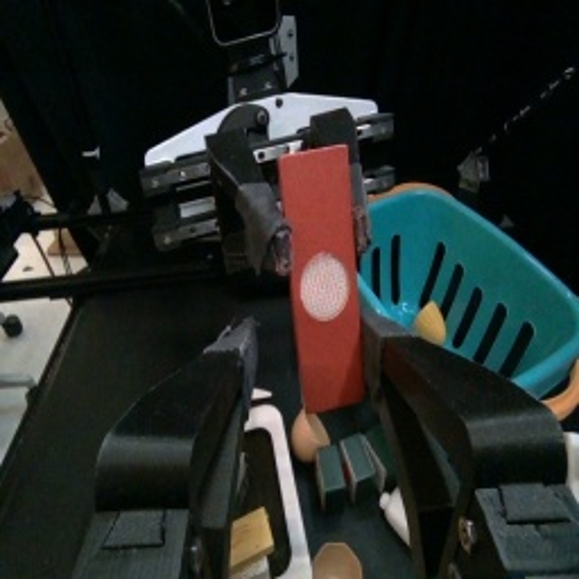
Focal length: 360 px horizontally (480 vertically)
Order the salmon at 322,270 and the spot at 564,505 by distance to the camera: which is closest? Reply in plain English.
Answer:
Comparing how far the salmon at 322,270 and the spot at 564,505 are from the camera, the nearer is the spot at 564,505.
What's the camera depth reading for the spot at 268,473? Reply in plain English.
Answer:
Measured from the camera, the spot at 268,473 is 35.6 cm away.
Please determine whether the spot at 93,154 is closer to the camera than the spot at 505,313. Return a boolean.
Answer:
false
